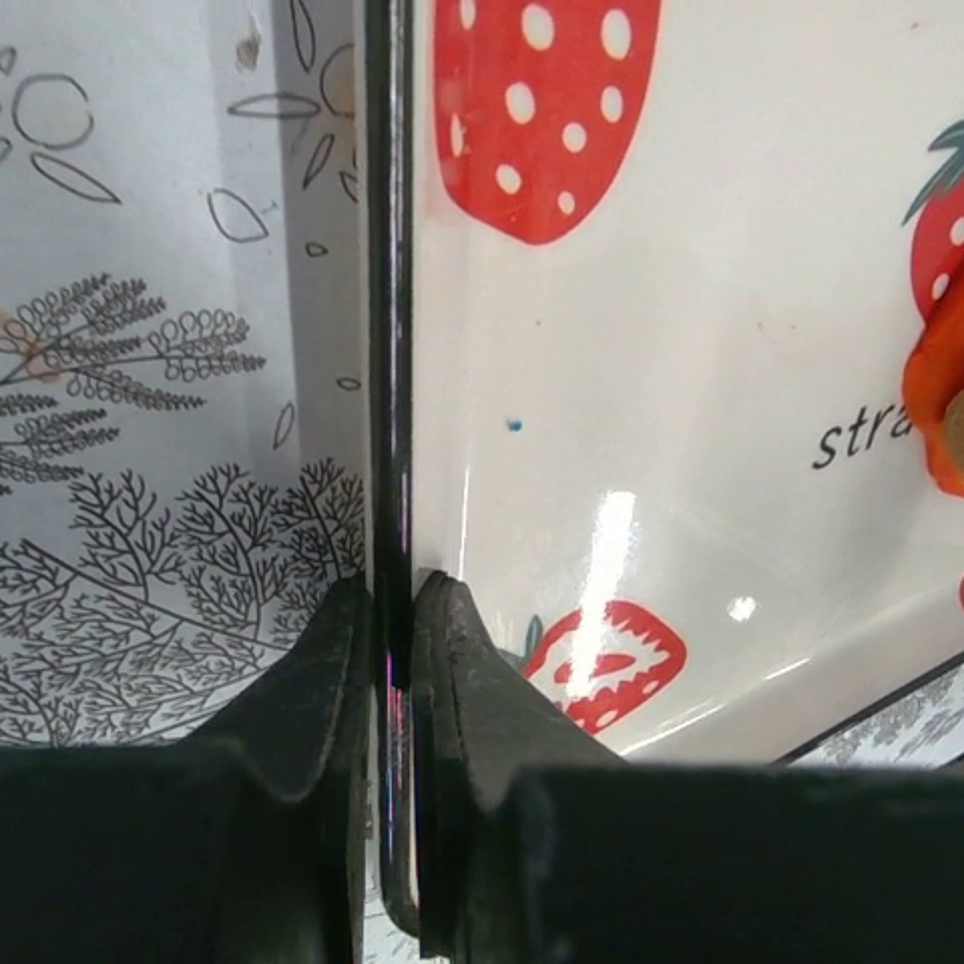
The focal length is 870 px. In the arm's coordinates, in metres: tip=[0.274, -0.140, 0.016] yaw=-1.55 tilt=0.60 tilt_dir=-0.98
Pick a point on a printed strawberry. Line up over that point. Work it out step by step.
Printed strawberry: at (545, 61)
Spot straight below the gripper: (386, 580)
Offset right in the image ≈ 0.024 m
Offset up in the image ≈ 0.083 m
Image right, in the arm's axes = (cos(yaw), sin(yaw)) = (cos(-1.55), sin(-1.55)) = (0.021, -1.000)
Image up, in the arm's axes = (-sin(yaw), cos(yaw)) = (1.000, 0.021)
Move = offset right × image right + offset up × image up = 0.024 × (0.021, -1.000) + 0.083 × (1.000, 0.021) = (0.084, -0.022) m
New position = tip + move = (0.274, -0.140) + (0.084, -0.022) = (0.358, -0.162) m
Length of the move = √(0.084² + (-0.022)²) = 0.087 m
Lined up before the move (within 0.02 m)? 0.087 ≥ 0.02, so no
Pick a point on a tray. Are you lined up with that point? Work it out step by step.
Tray: at (697, 231)
Spot straight below the gripper: (386, 580)
Offset right in the image ≈ 0.060 m
Offset up in the image ≈ 0.055 m
Image right, in the arm's axes = (cos(yaw), sin(yaw)) = (cos(-1.55), sin(-1.55)) = (0.021, -1.000)
Image up, in the arm's axes = (-sin(yaw), cos(yaw)) = (1.000, 0.021)
Move = offset right × image right + offset up × image up = 0.060 × (0.021, -1.000) + 0.055 × (1.000, 0.021) = (0.056, -0.059) m
New position = tip + move = (0.274, -0.140) + (0.056, -0.059) = (0.330, -0.199) m
Length of the move = √(0.056² + (-0.059)²) = 0.081 m
Lined up (within 0.02 m)? 0.081 ≥ 0.02, so no
